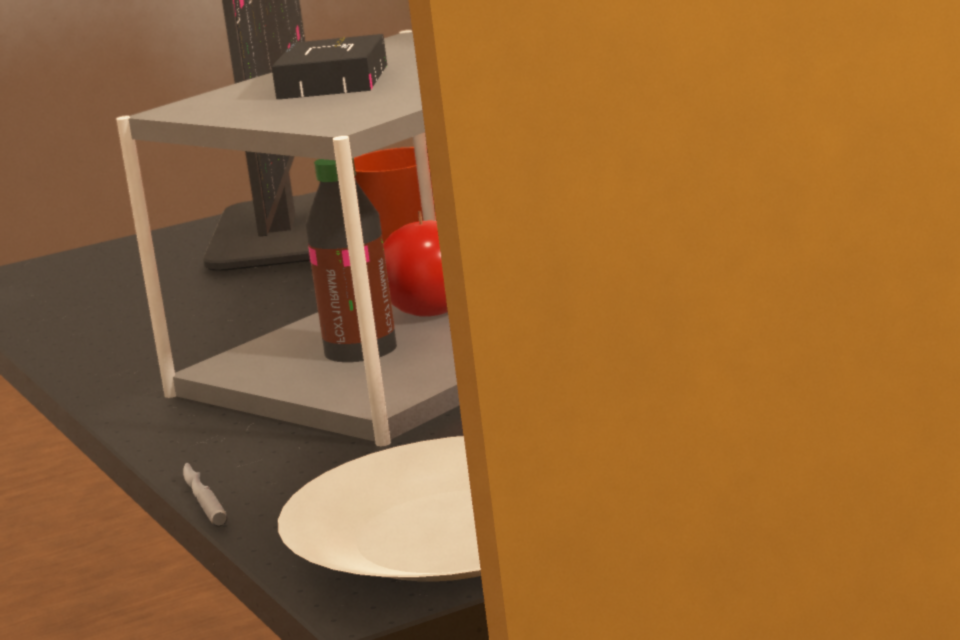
[INFO] the bottle seen at (339, 273) depth (from camera): 1.55 m
[INFO] nearest pick (the box seen at (329, 66), the point at (291, 590)): the point at (291, 590)
[INFO] the point at (443, 441) camera distance: 1.37 m
[INFO] distance from the box seen at (329, 66) to the bottle seen at (339, 273): 0.16 m
[INFO] line length the point at (696, 286) to the point at (450, 569): 0.38 m
[INFO] nearest to cam (the point at (488, 582)|the point at (374, 191)): the point at (488, 582)
